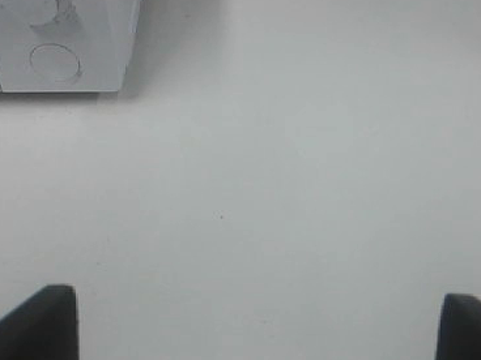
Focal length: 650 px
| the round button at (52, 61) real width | 3.5 centimetres |
